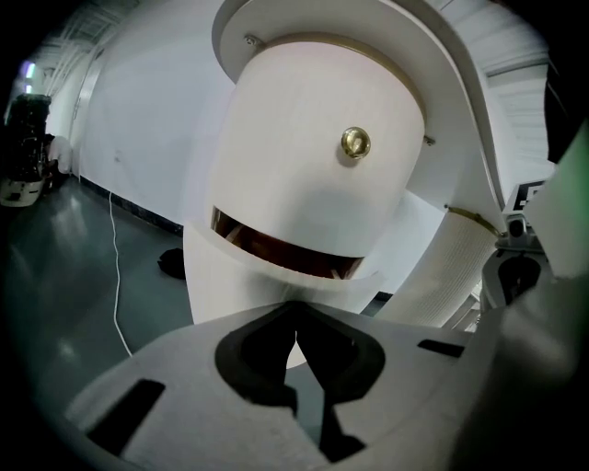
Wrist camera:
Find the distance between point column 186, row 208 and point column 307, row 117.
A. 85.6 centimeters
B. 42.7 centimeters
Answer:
A
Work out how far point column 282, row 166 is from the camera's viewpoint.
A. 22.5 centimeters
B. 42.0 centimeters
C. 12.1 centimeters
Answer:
C
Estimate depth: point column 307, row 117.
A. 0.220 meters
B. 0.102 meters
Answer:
B
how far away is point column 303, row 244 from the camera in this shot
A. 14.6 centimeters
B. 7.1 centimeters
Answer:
A
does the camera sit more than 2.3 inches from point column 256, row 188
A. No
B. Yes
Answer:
B
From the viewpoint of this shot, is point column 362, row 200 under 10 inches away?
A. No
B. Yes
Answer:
B
